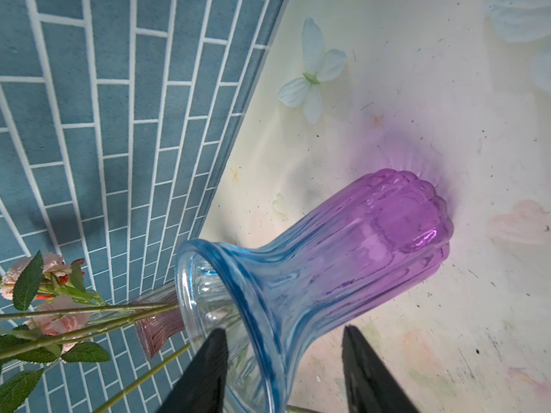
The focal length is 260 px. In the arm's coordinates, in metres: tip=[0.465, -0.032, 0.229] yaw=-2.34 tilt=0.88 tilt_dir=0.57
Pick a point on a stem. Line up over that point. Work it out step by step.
Stem: at (164, 308)
Where the gripper would land: (470, 202)
Offset right in the picture ≈ -0.335 m
Offset up in the picture ≈ -0.223 m
Picture right, in the arm's axes = (cos(yaw), sin(yaw)) = (cos(-2.34), sin(-2.34)) = (-0.696, -0.718)
Picture up, in the arm's axes = (-sin(yaw), cos(yaw)) = (0.718, -0.696)
Move = offset right × picture right + offset up × picture up = -0.335 × (-0.696, -0.718) + (-0.223) × (0.718, -0.696) = (0.073, 0.396) m
New position = tip + move = (0.465, -0.032) + (0.073, 0.396) = (0.538, 0.364) m
Length of the move = √(0.073² + 0.396²) = 0.403 m
Already lined up (within 0.02 m)? 0.403 ≥ 0.02, so no
